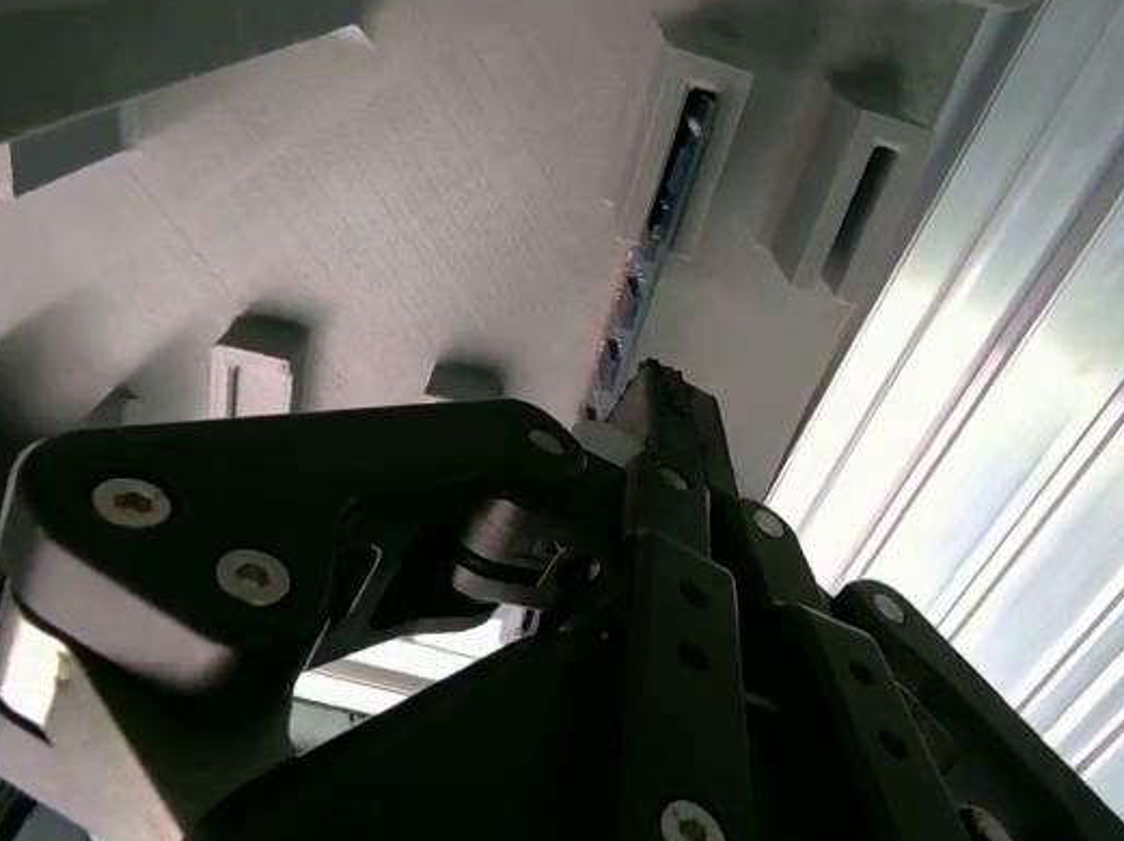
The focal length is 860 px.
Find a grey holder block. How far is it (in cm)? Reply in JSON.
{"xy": [851, 197], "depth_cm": 16.0}
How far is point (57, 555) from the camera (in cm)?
7.0
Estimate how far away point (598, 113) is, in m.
0.174
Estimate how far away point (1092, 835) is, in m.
0.092
